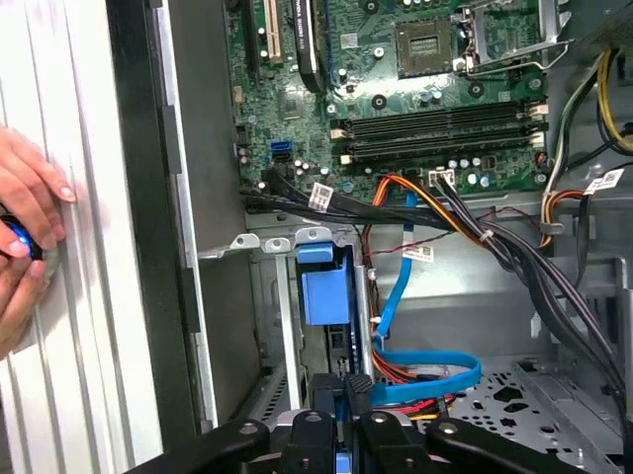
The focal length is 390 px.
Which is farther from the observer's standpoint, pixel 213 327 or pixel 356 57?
pixel 356 57

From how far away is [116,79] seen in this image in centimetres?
17.8

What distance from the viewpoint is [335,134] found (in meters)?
0.302

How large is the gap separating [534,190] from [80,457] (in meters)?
0.502

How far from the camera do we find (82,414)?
39.6 cm

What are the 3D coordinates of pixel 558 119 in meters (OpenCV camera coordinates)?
(0.191, -0.095, 0.304)

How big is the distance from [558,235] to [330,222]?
17.1 centimetres

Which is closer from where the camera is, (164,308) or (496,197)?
(164,308)

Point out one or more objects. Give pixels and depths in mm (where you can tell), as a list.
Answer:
- blue data cable (426, 388)
- disk (323, 291): 190 mm

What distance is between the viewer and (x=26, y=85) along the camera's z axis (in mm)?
376

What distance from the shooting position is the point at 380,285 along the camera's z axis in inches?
13.55

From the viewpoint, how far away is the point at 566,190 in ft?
1.014

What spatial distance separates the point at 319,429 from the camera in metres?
0.107

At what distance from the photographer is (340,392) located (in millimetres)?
153

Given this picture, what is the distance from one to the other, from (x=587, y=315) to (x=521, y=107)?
0.528 feet

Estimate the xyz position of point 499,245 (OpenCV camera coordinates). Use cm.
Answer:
(12.3, 0.3, 25.8)

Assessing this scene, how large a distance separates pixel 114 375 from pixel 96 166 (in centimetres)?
20.7

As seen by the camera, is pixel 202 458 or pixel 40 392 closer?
pixel 202 458
